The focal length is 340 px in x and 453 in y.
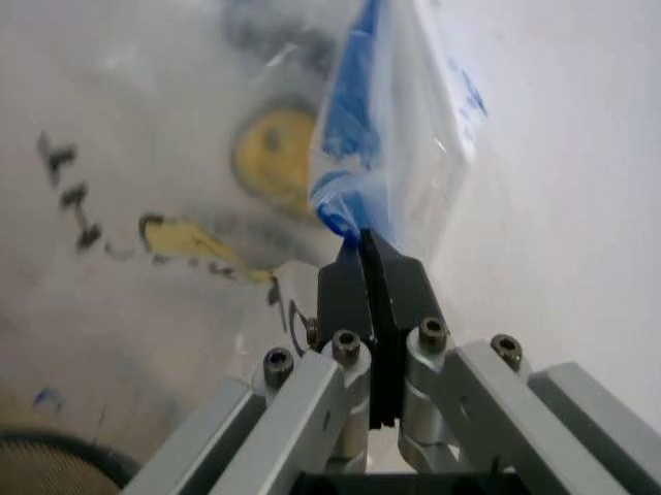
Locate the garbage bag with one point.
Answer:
[351, 133]

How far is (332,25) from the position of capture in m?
0.286

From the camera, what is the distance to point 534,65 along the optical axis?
0.266 m

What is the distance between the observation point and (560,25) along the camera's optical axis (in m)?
0.254

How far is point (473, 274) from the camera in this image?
0.320 meters

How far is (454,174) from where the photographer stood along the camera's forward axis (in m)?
0.305

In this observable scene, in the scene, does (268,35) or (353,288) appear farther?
(268,35)

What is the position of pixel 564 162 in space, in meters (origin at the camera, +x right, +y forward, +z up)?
(0.197, 0.273, 0.054)

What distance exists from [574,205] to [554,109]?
63mm

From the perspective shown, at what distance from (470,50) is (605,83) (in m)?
0.101

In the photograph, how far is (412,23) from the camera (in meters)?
0.285

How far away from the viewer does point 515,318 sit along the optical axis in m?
0.315

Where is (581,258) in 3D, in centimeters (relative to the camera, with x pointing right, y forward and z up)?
(22.1, 28.4, -0.5)

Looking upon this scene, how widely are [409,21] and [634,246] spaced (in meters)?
0.231

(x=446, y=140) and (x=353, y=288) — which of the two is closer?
(x=353, y=288)

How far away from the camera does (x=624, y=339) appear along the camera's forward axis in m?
0.287

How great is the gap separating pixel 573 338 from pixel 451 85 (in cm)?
20.4
